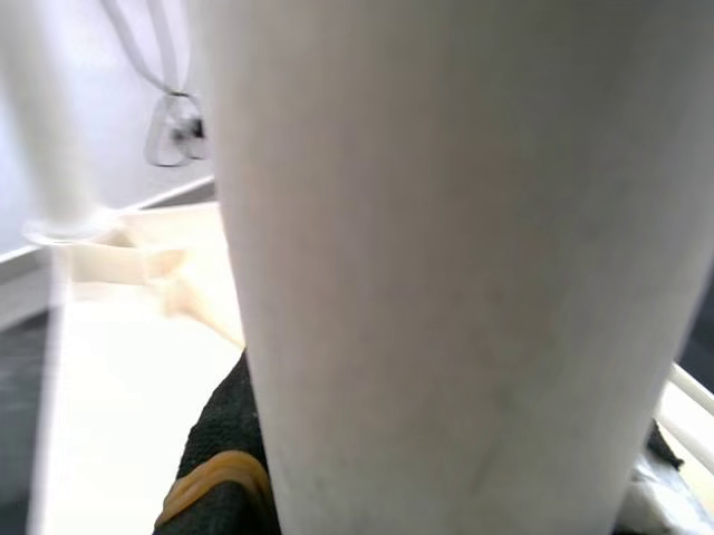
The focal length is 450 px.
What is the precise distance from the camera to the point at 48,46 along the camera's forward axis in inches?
11.13

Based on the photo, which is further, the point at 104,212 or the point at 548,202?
the point at 104,212

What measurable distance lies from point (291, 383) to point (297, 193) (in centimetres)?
2.7

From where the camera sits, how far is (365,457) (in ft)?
0.198

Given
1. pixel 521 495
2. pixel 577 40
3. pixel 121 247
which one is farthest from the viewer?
pixel 121 247

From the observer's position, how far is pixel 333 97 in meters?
0.045

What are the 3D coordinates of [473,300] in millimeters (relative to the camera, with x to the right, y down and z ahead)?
(13, 4, 49)

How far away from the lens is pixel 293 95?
47 millimetres

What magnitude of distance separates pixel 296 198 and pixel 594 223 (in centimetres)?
3.2

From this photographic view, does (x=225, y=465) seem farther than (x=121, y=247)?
No

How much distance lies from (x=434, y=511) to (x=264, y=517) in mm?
24

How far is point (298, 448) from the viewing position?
64mm

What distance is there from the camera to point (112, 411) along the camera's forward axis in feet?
0.802

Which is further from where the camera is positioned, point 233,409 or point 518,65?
point 233,409

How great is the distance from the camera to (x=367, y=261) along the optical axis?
0.050m

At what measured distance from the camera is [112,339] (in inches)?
11.26

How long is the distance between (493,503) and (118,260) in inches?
13.52

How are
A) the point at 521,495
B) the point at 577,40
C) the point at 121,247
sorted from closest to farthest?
the point at 577,40 → the point at 521,495 → the point at 121,247

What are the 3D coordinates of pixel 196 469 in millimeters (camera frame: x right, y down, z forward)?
(-22, 29, 62)

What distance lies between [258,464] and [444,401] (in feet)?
0.099

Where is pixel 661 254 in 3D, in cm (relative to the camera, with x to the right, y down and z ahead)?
(3.3, -0.1, 4.8)

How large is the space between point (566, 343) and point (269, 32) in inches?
1.83

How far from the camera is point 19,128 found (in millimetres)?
301
